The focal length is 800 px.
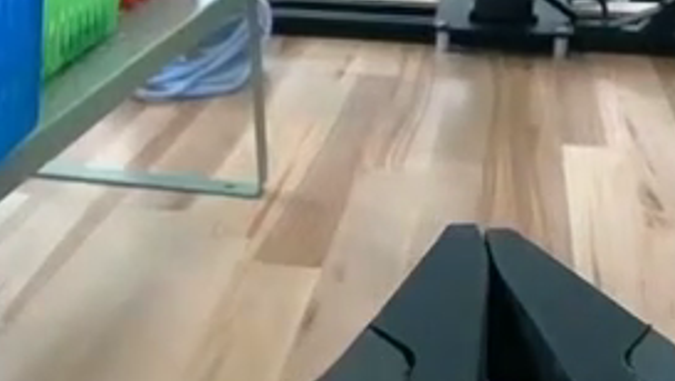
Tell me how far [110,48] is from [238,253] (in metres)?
0.160

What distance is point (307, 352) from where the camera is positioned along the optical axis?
1.344ft

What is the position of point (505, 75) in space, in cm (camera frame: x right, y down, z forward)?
(15.4, -10.5, 71.6)

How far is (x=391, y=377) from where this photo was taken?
0.067 meters

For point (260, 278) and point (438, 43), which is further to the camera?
point (438, 43)

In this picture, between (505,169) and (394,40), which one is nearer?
(505,169)

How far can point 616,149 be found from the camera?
0.583 metres

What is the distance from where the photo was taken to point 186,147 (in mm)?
610

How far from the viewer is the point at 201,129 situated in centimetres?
63.5

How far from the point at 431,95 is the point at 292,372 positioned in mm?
347

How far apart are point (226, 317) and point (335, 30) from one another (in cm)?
46.7

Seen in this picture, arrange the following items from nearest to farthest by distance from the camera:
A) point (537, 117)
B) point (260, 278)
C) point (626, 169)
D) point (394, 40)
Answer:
point (260, 278)
point (626, 169)
point (537, 117)
point (394, 40)

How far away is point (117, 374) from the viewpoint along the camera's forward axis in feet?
1.313

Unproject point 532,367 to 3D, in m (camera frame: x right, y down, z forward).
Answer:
(0.019, 0.017, 0.077)

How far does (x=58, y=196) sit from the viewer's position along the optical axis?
0.556m

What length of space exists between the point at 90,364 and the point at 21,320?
59 millimetres

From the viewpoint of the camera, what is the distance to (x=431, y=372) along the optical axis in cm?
6.8

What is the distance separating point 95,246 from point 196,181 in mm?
86

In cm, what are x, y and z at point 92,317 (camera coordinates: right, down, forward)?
(-12.8, 6.6, 44.0)

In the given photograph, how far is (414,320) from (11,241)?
0.477 m

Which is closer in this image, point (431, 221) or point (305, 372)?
point (305, 372)

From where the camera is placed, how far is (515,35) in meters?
0.772

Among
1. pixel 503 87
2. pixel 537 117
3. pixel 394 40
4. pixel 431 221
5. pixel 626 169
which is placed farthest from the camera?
pixel 394 40
